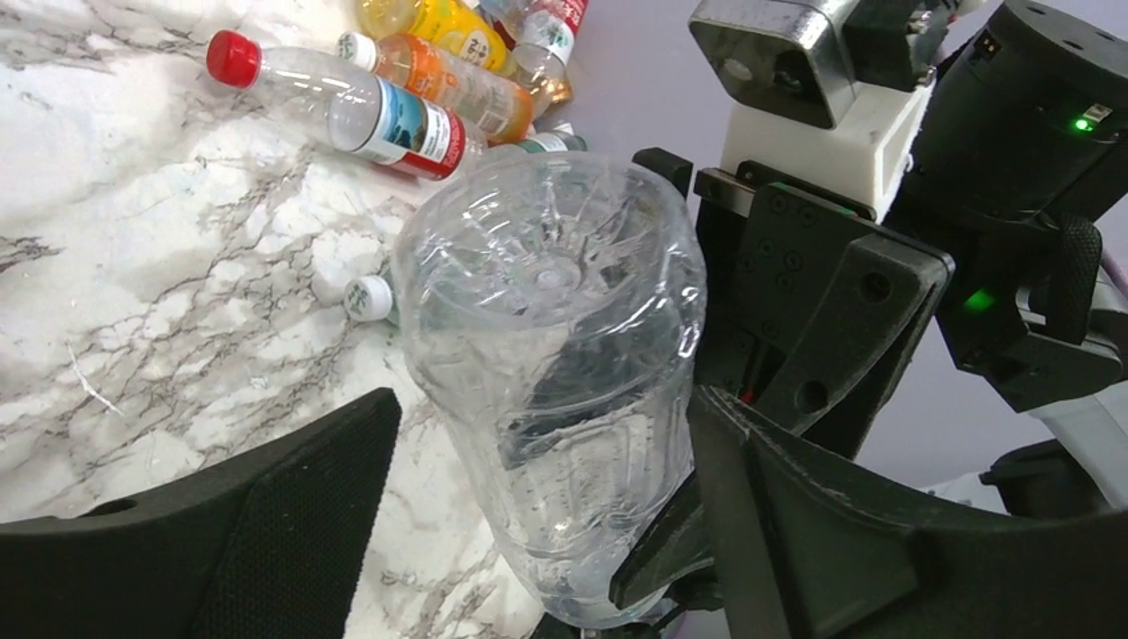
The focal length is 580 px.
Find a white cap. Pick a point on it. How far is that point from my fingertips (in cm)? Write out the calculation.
Where the fingertips would meet: pixel (541, 399), depth ≈ 14.9 cm
White cap: pixel (358, 49), depth ≈ 44.6 cm
Forward = object depth - fingertip depth = 44.6 - 14.9 = 29.7 cm
Right of the fingertips ≈ -15.7 cm
Down from the fingertips ≈ -23.4 cm
Straight-line distance = √(forward² + right² + down²) = √(29.7² + (-15.7)² + (-23.4)²) = 40.9 cm
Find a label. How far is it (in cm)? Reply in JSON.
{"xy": [467, 43], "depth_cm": 57.2}
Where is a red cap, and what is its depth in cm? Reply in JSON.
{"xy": [233, 52], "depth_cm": 35.1}
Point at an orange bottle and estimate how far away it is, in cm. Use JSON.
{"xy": [452, 83], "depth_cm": 51.5}
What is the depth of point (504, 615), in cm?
45.0
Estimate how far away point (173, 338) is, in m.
0.32
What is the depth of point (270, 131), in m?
0.41
